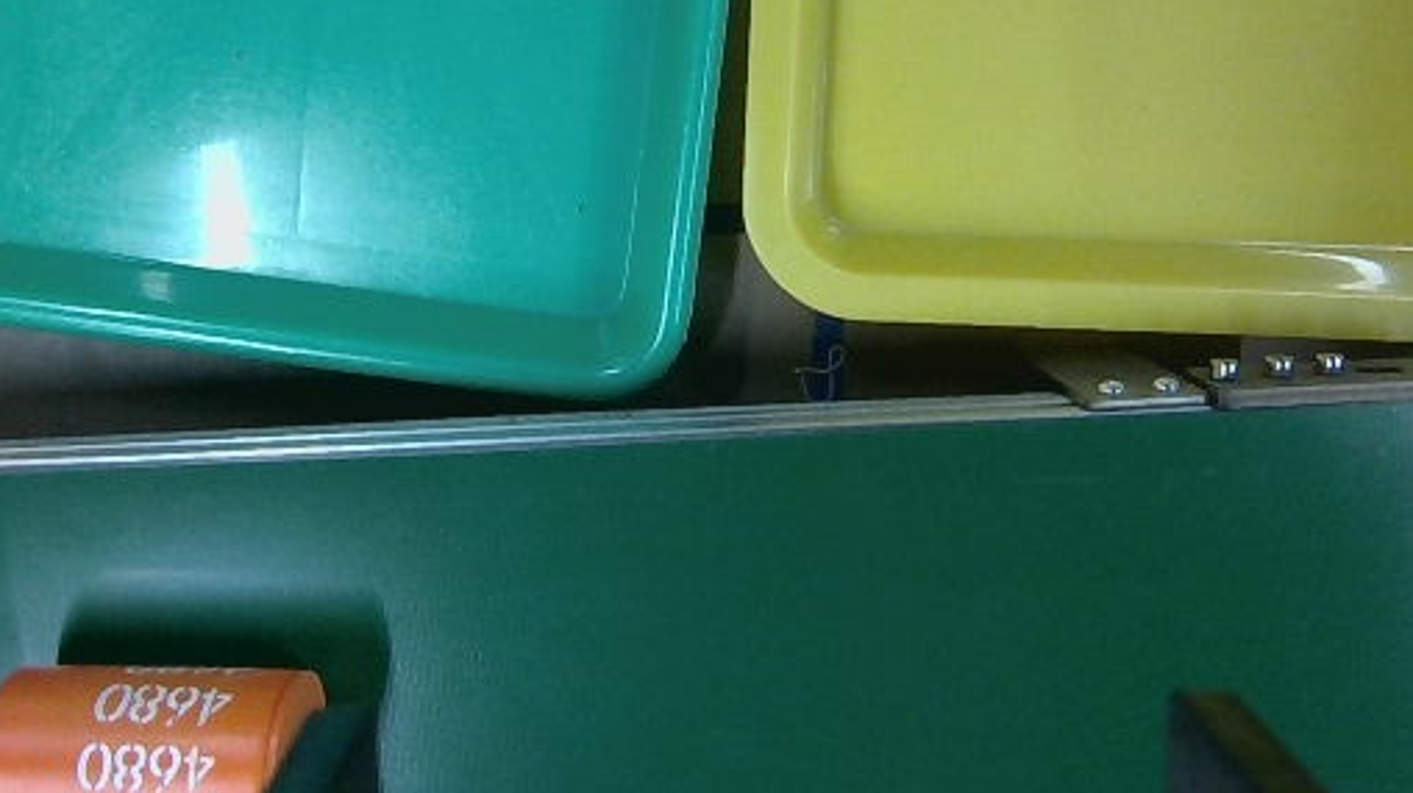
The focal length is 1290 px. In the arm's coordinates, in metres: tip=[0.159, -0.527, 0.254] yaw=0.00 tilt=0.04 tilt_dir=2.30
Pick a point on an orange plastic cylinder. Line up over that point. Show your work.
Orange plastic cylinder: pixel (90, 755)
Going straight down, the gripper lands at: (731, 415)
Error right in the picture ≈ -0.166 m
Error up in the picture ≈ -0.079 m
Picture right, in the arm's axes = (cos(yaw), sin(yaw)) = (cos(0.00), sin(0.00)) = (1.000, 0.000)
Picture up, in the arm's axes = (-sin(yaw), cos(yaw)) = (0.000, 1.000)
Move = error right * picture right + error up * picture up = -0.166 * (1.000, 0.000) + (-0.079) * (0.000, 1.000) = (-0.166, -0.079) m
New position = tip + move = (0.159, -0.527) + (-0.166, -0.079) = (-0.007, -0.606) m
Length of the move = sqrt((-0.166)^2 + (-0.079)^2) = 0.184 m
Lined up before moving (within 0.02 m)? 0.184 >= 0.02, so no
